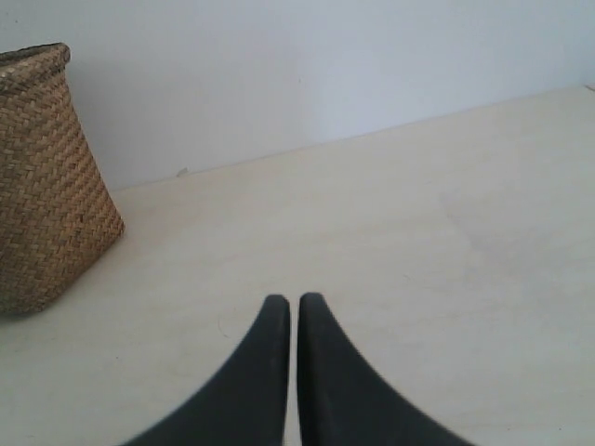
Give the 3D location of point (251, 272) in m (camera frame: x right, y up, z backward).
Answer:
(-0.044, -0.070, -0.467)

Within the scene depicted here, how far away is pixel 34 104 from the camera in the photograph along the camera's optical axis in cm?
46.3

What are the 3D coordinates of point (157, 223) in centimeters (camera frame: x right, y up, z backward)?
(-18.3, -2.6, -61.2)

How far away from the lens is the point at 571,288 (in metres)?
0.353

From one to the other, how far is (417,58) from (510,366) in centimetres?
46.1

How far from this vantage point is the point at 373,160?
24.50 inches

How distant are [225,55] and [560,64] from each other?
47.4cm

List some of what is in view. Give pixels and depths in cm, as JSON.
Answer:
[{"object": "wicker basket", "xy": [46, 177], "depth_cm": 47.4}]

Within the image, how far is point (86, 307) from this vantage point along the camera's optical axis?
0.482 metres

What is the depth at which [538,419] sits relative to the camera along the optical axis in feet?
0.896

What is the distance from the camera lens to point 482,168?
53.6cm

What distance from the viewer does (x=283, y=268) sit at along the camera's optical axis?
46.0 cm

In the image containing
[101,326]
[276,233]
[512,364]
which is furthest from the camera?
[276,233]

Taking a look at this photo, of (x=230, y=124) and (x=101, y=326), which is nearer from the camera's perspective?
(x=101, y=326)

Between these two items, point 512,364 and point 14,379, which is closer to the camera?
point 512,364

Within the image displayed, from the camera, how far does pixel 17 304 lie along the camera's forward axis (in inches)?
18.82

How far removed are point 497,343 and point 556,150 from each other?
0.303m

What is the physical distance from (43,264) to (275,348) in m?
0.468
